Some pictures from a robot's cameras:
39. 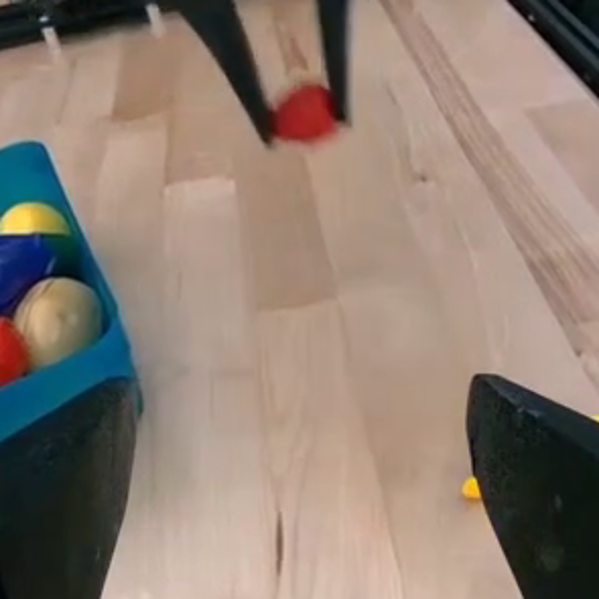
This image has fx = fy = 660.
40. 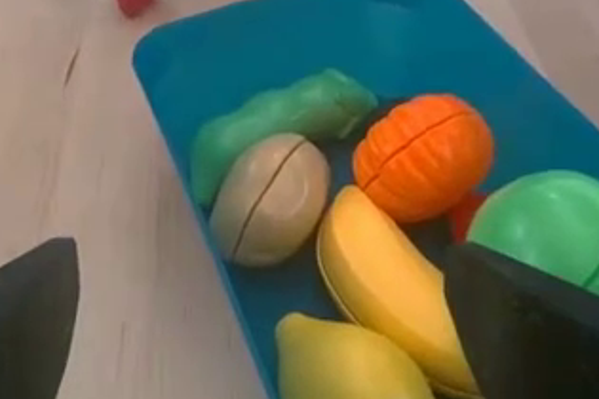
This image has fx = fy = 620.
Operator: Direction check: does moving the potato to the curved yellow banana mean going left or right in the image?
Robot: right
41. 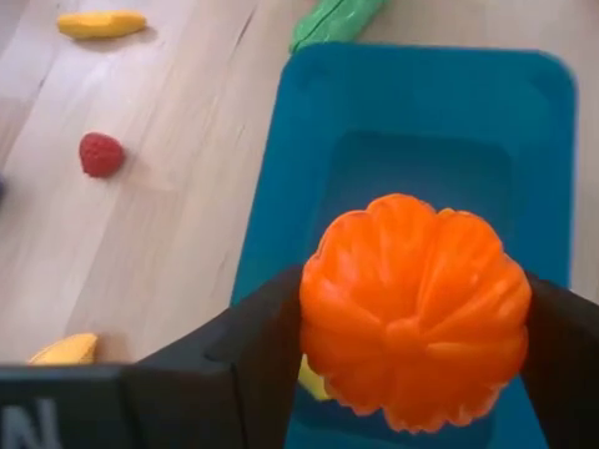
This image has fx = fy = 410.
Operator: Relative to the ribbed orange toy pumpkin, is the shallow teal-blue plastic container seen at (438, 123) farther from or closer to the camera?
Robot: farther
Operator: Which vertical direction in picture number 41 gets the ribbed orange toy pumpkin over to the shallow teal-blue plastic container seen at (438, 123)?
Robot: up
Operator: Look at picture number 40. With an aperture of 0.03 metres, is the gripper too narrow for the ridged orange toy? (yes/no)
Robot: yes
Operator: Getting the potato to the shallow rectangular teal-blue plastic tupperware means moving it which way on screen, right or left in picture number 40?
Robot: right
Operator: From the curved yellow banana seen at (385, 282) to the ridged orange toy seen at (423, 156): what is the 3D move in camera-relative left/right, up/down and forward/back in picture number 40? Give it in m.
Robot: right by 0.018 metres, then up by 0.043 metres, then forward by 0.015 metres
